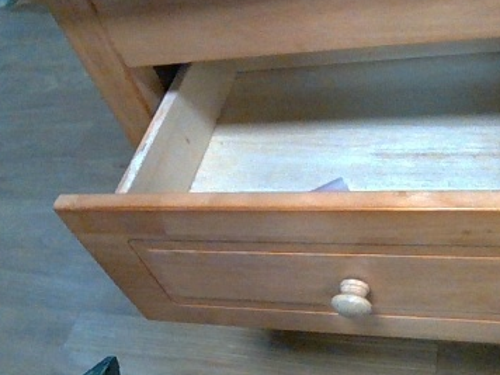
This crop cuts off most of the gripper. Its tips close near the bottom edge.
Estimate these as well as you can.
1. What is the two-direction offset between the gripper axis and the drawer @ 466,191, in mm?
right 81; down 50
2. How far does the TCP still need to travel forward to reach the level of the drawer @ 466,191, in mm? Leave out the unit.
189
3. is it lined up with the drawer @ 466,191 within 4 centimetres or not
no
